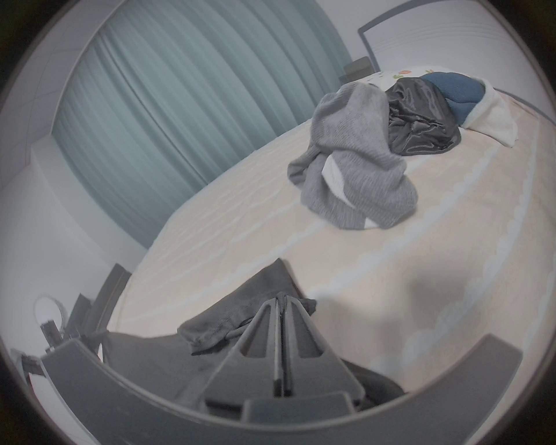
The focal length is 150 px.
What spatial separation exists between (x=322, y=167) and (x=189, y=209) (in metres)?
0.840

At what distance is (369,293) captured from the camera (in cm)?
10.3

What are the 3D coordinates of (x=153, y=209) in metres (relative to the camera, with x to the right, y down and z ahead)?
(-1.482, -0.159, 1.478)

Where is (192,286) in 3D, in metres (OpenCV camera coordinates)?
(-0.155, 0.117, 0.238)

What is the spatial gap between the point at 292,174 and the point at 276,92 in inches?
45.66

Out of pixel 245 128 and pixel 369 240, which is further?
pixel 245 128

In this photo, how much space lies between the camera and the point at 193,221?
0.536m

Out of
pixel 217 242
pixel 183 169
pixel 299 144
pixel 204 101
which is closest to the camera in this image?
pixel 217 242

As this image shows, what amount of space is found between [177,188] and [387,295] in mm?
1737

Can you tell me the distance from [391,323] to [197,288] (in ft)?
0.877

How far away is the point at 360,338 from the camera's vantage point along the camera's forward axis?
84mm

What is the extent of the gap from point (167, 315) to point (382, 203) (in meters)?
0.375

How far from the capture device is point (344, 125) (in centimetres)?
14.4

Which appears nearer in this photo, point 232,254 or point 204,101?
point 232,254

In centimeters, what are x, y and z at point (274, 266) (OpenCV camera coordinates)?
(-0.3, 4.7, 15.6)

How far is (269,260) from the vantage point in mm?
189

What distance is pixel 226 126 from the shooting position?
107.4cm

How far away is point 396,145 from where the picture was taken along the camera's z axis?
6.94 inches

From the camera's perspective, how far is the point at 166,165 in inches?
47.41

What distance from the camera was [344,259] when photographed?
5.38 inches

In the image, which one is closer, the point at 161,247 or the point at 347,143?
the point at 347,143

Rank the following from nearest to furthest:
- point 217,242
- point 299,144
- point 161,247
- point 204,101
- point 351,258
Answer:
point 351,258, point 217,242, point 299,144, point 161,247, point 204,101

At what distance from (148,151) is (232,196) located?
1.414 m
